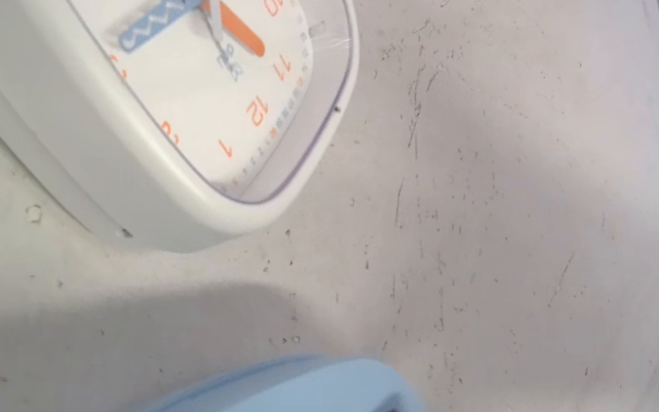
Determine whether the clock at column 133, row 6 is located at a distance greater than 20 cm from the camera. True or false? False.
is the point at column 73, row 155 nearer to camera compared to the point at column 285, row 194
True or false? True.
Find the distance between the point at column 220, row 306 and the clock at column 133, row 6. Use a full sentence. As the crow flies, the point at column 220, row 306 to the clock at column 133, row 6 is 7.4 cm.
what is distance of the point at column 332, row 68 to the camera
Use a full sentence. The depth at the point at column 332, row 68 is 15.9 cm.
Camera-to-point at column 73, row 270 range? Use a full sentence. From the viewpoint of this photo, the point at column 73, row 270 is 12.3 cm away.
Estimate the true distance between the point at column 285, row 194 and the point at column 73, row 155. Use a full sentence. The distance separating the point at column 285, row 194 and the point at column 73, row 155 is roughly 4.6 cm.
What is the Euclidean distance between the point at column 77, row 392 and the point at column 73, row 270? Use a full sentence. The distance from the point at column 77, row 392 to the point at column 73, row 270 is 2.6 cm.
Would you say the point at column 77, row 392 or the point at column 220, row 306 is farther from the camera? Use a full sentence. Of the point at column 77, row 392 and the point at column 220, row 306, the one with the larger depth is the point at column 220, row 306.
